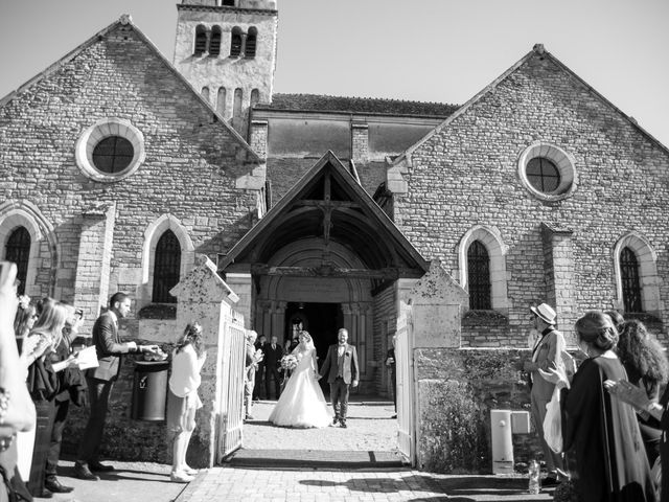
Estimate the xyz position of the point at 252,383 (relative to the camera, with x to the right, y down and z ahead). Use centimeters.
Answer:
(-161, 260, 1030)

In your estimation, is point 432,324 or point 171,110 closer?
point 432,324

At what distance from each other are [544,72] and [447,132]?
11.2 feet

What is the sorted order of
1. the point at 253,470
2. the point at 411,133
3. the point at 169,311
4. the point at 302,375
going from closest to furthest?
1. the point at 253,470
2. the point at 302,375
3. the point at 169,311
4. the point at 411,133

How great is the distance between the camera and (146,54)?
535 inches

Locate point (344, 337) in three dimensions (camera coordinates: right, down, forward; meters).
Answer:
(0.18, 1.59, 9.65)

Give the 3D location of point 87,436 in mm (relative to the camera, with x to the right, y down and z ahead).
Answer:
(-2518, 1890, 5336)

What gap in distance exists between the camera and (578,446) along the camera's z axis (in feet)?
10.7

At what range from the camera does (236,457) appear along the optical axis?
20.9 feet

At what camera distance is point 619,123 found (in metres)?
14.3

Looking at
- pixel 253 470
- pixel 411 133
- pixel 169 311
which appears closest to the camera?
pixel 253 470

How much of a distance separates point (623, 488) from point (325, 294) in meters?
12.1

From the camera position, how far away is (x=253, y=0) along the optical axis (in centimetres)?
2812

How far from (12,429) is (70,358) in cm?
283

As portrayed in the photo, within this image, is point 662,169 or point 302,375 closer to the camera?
point 302,375

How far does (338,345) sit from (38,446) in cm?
599

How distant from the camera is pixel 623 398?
9.73 feet

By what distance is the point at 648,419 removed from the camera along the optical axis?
3.40 metres

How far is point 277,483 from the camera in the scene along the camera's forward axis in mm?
5250

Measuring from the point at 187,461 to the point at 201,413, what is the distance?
0.53 meters

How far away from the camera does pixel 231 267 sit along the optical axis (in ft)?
33.9

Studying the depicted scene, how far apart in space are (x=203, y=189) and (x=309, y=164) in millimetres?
6921

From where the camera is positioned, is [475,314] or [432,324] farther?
[475,314]
